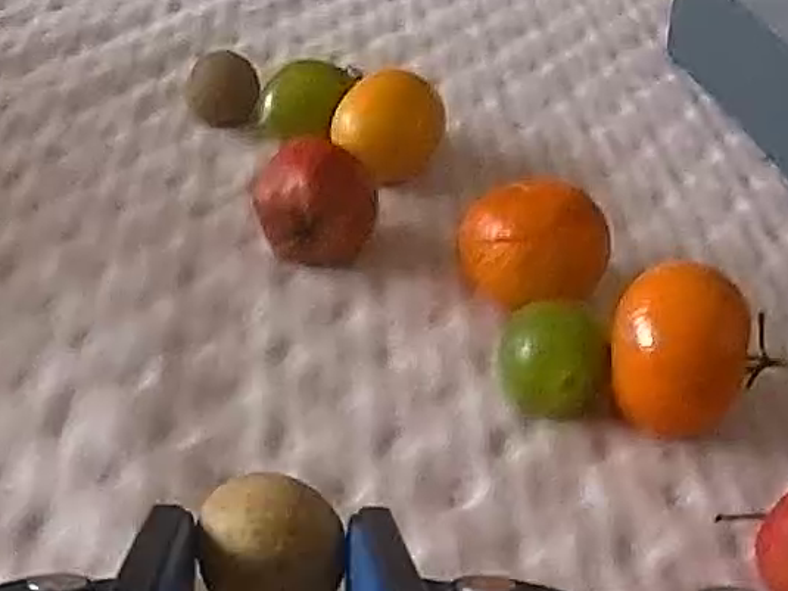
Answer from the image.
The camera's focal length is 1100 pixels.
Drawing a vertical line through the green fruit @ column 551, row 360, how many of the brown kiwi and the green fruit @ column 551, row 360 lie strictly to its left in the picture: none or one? one
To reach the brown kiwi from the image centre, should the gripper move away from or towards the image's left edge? towards
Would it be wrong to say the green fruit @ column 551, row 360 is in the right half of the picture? no
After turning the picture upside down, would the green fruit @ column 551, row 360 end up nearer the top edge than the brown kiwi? no
